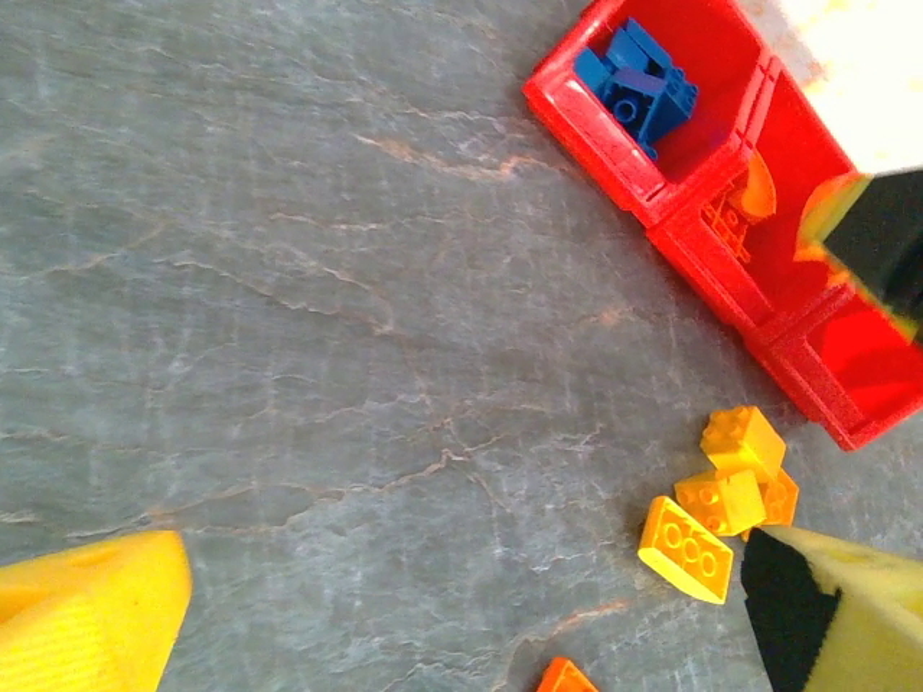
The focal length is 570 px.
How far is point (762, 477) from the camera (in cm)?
36.0
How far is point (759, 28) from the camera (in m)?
0.55
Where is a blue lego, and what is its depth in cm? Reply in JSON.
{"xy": [636, 80], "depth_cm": 35.5}
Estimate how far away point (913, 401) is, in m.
0.41
